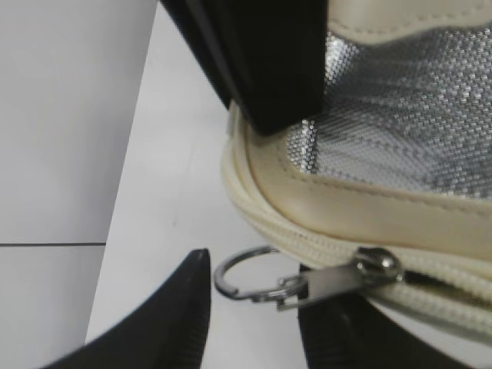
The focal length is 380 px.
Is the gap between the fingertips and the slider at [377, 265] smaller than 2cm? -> no
